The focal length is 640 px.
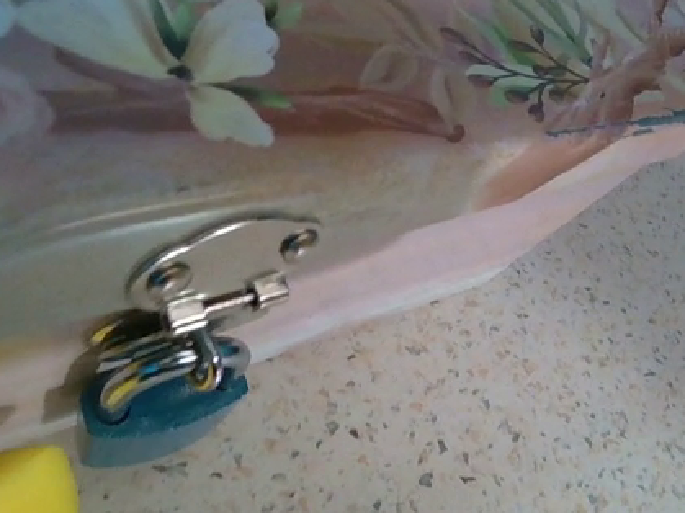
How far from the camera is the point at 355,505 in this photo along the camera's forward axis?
0.142 metres

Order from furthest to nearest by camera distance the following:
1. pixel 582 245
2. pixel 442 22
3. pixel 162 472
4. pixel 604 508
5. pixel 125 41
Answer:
pixel 582 245, pixel 604 508, pixel 162 472, pixel 442 22, pixel 125 41

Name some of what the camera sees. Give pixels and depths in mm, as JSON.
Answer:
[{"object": "hasp", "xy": [223, 260], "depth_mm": 72}, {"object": "padlock", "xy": [165, 412], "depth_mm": 97}]

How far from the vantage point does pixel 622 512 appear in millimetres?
173

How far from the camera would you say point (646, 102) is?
0.358 feet

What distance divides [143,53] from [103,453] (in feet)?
0.227

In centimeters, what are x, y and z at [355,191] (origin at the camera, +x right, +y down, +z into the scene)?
(0.2, -0.8, 7.5)

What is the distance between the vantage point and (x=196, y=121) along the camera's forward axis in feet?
0.214

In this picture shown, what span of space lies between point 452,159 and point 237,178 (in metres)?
0.030

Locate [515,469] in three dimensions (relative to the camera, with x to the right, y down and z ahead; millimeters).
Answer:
(45, 56, 164)

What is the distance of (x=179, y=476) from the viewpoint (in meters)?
0.129

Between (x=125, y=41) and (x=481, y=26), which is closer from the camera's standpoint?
(x=125, y=41)

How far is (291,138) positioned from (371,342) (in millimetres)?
102

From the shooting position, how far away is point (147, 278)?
0.067m

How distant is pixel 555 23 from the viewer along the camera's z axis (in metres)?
0.108

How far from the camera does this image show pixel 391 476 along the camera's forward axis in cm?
14.9

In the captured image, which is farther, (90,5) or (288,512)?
(288,512)

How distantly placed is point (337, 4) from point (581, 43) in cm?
4.9
